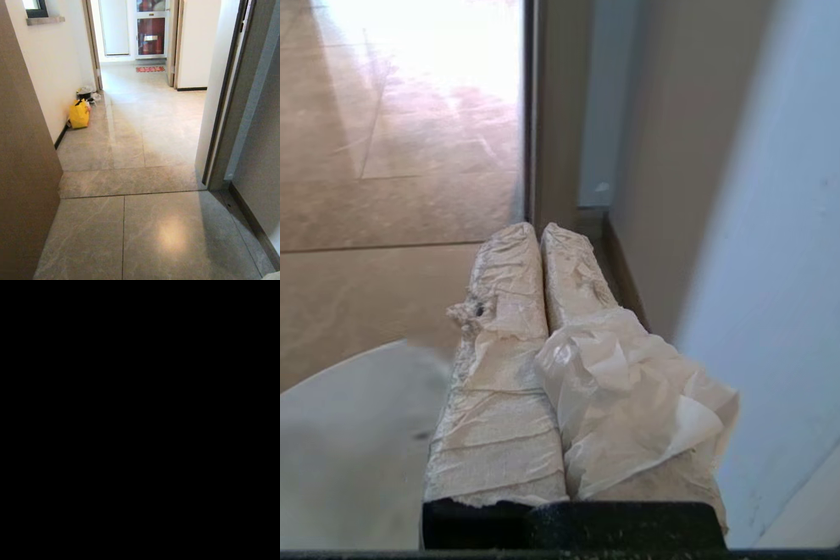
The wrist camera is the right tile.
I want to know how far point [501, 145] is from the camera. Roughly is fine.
Looks like 139 centimetres.
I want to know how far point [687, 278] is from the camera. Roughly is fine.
Looks like 73 centimetres.
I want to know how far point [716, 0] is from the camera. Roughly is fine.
Looks like 59 centimetres.
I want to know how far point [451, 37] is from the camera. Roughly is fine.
Looks like 188 centimetres.
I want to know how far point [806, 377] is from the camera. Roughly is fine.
Looks like 49 centimetres.
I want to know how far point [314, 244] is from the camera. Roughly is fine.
Looks like 109 centimetres.
